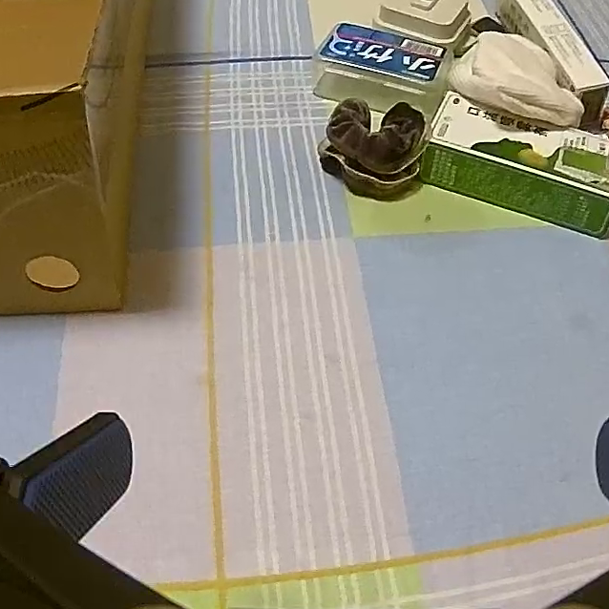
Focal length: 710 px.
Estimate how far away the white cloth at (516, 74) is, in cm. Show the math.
Physical span ≈ 7.4 cm
Edge pixels: (461, 57), (574, 93)
Apparent span = √((574 - 461)² + (93 - 57)²) = 119 px
Distance from the camera = focal length × physical span / apparent span = 710 × 7.4 / 119 = 44.2 cm
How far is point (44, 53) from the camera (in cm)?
46.6
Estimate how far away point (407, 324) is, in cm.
34.4
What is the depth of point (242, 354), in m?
0.321
